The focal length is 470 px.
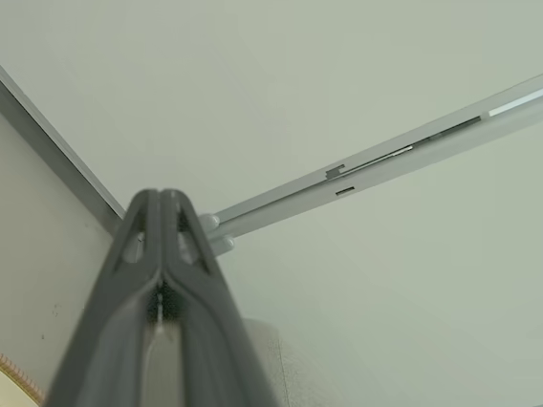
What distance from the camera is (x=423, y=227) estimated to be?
1.013 metres

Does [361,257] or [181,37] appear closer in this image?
[181,37]

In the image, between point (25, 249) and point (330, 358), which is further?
point (330, 358)

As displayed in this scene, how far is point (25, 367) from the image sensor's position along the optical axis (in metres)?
0.618

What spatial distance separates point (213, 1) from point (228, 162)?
29.3cm

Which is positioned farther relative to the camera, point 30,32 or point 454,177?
point 454,177

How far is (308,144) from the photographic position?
2.842ft

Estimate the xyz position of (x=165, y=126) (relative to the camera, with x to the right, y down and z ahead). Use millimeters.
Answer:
(-181, -136, 806)

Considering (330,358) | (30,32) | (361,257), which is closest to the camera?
(30,32)

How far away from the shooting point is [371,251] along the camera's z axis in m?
1.042

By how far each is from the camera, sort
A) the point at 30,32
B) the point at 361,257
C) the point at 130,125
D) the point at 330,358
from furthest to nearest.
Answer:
1. the point at 330,358
2. the point at 361,257
3. the point at 130,125
4. the point at 30,32

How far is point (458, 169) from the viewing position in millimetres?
932

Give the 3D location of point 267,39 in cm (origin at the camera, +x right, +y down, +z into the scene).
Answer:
(-0.5, -25.3, 73.3)

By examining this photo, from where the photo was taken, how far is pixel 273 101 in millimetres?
802

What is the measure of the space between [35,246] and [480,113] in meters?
0.775

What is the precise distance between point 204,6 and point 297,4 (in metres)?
0.136

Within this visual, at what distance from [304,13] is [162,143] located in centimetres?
31.7

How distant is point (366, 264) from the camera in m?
1.063

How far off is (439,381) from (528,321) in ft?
0.908

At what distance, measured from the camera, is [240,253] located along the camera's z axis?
1.015 meters

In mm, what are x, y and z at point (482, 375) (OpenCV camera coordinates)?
(516, 433, 1356)

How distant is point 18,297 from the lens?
0.653 m

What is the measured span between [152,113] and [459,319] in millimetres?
847
